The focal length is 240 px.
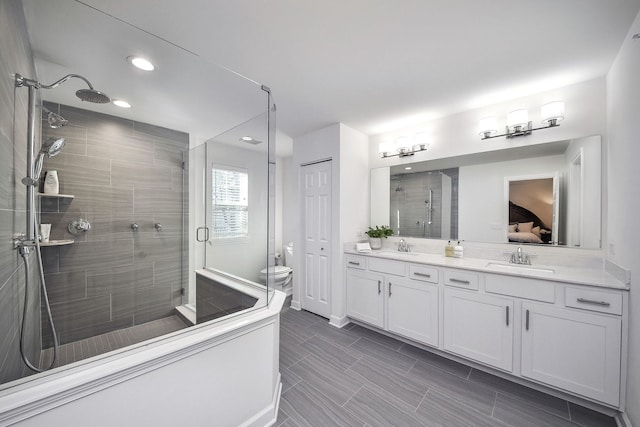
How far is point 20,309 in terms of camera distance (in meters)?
1.11

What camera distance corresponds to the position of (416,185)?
2.89 metres

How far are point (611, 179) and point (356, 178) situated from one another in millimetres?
2165

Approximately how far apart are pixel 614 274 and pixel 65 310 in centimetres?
350

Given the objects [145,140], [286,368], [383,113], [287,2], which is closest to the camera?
[287,2]

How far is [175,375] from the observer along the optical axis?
1.11 metres

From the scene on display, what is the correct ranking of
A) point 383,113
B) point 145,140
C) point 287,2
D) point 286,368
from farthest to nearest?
point 383,113, point 286,368, point 145,140, point 287,2

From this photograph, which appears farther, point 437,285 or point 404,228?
point 404,228

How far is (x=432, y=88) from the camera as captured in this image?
209 cm

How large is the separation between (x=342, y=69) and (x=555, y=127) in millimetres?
1944

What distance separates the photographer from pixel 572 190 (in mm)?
2006

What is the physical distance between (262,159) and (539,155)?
98.9 inches

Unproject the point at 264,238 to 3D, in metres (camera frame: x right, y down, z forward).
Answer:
(-0.47, 0.21, 2.01)

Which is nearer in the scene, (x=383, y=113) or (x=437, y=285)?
(x=437, y=285)

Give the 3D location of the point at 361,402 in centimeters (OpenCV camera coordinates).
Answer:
(30, 135, 168)

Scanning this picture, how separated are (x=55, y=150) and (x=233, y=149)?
1180 mm

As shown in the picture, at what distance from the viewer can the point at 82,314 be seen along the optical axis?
1.39 meters

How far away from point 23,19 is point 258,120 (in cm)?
129

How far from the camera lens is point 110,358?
1.00 m

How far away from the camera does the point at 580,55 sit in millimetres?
1648

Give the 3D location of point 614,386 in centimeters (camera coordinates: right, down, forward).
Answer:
(185, 109, 148)

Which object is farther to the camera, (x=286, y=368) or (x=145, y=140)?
(x=286, y=368)

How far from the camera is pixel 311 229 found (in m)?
3.22
